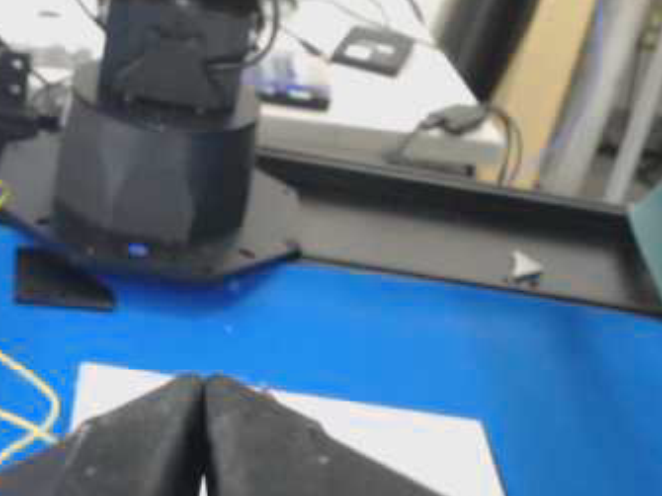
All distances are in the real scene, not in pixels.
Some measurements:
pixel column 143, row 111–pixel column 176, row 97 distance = 2.2 cm
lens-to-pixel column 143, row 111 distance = 68.0 cm
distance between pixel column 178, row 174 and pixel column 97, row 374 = 12.1 cm
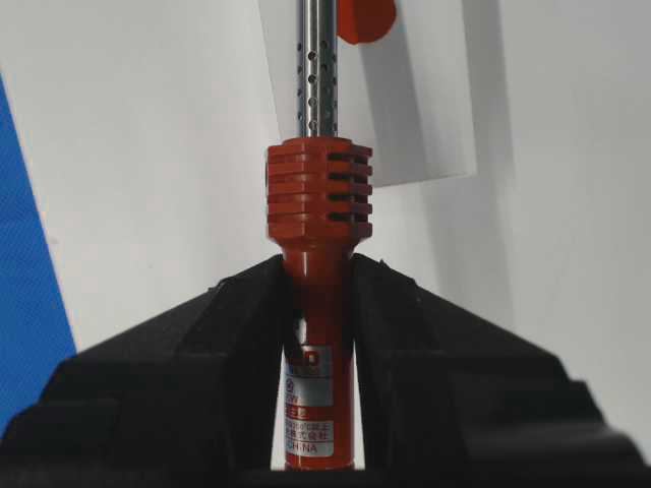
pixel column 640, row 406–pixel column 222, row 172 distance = 16.0 cm
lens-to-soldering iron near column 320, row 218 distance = 14.4 cm
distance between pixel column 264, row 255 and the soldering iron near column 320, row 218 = 7.9 cm
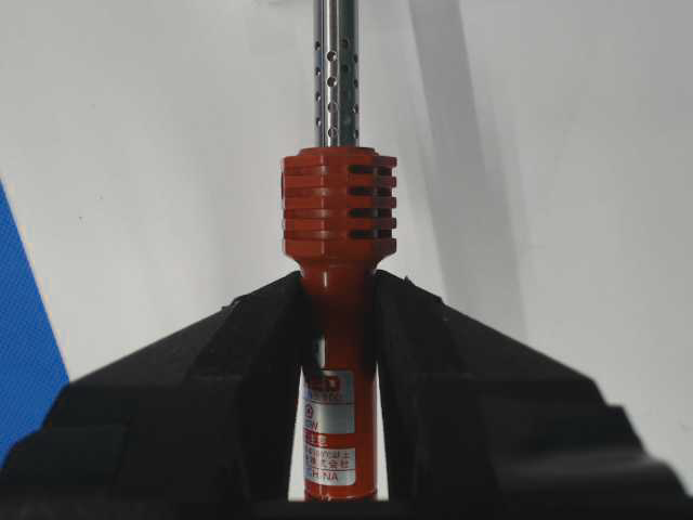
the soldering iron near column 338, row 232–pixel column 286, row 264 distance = 7.2 cm
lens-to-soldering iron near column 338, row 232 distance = 14.5 cm
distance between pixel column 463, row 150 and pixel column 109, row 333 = 12.3 cm
